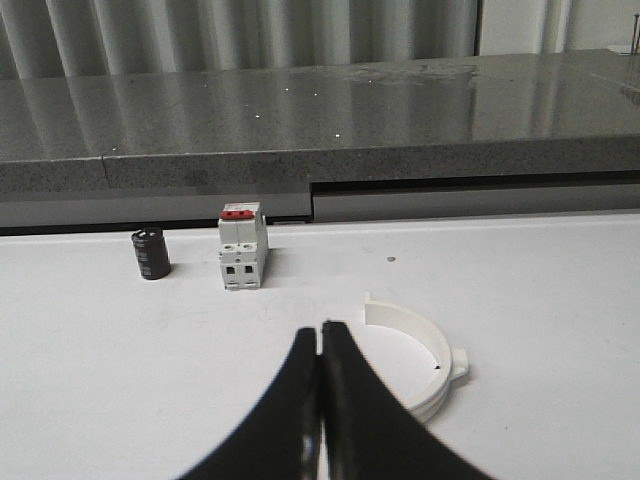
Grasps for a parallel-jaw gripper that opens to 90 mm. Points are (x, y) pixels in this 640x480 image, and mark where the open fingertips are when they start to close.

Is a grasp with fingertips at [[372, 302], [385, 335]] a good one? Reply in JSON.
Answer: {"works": true}

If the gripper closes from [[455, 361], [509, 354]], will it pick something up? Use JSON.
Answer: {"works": false, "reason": "finger_hits_object"}

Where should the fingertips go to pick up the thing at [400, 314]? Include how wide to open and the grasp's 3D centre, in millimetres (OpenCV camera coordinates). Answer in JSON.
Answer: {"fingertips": [[419, 353], [456, 347]], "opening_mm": 30, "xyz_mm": [93, 94, 381]}

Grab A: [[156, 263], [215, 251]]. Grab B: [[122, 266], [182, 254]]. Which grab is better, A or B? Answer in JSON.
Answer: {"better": "B", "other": "finger_hits_object"}

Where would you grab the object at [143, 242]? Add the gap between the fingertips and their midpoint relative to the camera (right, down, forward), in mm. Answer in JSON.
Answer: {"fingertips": [[126, 266], [178, 254]], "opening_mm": 52, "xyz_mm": [-169, 33, 510]}

